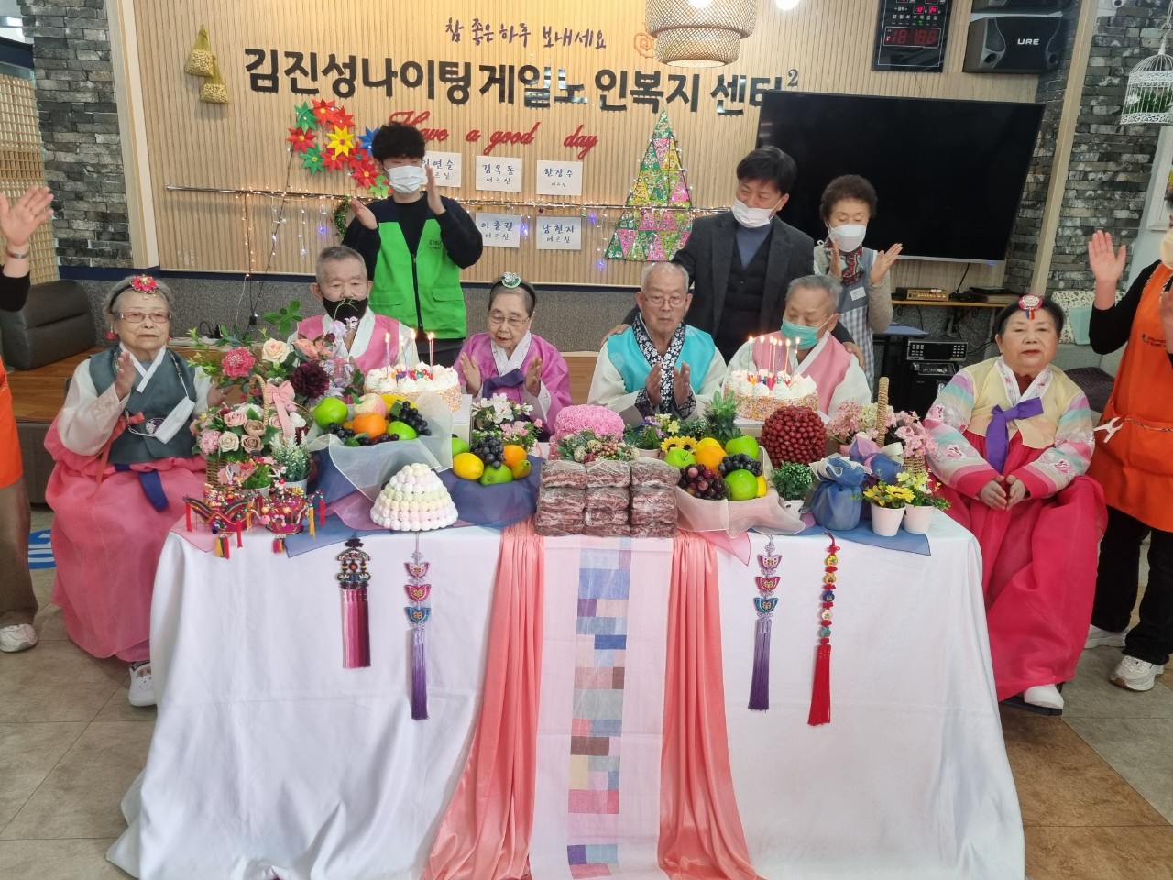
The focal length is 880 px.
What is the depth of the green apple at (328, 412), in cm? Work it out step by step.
Edge pixels: (312, 412), (348, 412)
Real size ~ 8.9 cm
Apparent size = 348 - 312 = 36 px
Depth = focal length * real size / apparent size = 880 * 8.9 / 36 = 217.6 cm
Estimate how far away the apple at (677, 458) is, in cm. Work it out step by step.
Edge pixels: (663, 458), (694, 458)
Real size ~ 7.5 cm
Apparent size = 694 - 663 = 31 px
Depth = focal length * real size / apparent size = 880 * 7.5 / 31 = 212.9 cm
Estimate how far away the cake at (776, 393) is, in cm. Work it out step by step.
Edge pixels: (723, 391), (817, 394)
Real size ~ 25.8 cm
Apparent size = sqrt((817 - 723)**2 + (394 - 391)**2) = 94 px
Depth = focal length * real size / apparent size = 880 * 25.8 / 94 = 241.5 cm
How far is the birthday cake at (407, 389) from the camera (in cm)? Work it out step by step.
Edge pixels: (365, 375), (460, 397)
Real size ~ 24.9 cm
Apparent size = sqrt((460 - 365)**2 + (397 - 375)**2) = 98 px
Depth = focal length * real size / apparent size = 880 * 24.9 / 98 = 223.6 cm
